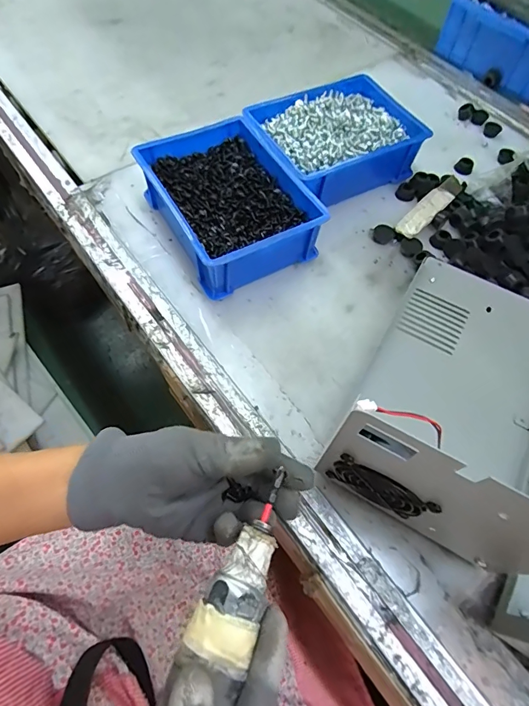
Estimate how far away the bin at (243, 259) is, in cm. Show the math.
Opposite edges: (186, 132), (274, 272)
Actual size ≈ 19.1 cm
Size in the image = √((274 − 186)² + (272 − 132)²) = 165 px
Focal length ≈ 410 px
Depth = focal length × actual size ÷ size in the image = 410 × 19.1 ÷ 165 = 47.5 cm
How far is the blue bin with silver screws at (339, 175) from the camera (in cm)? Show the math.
Opposite edges: (243, 111), (431, 135)
Actual size ≈ 24.5 cm
Size in the image = √((431 − 243)² + (135 − 111)²) = 190 px
Depth = focal length × actual size ÷ size in the image = 410 × 24.5 ÷ 190 = 52.9 cm
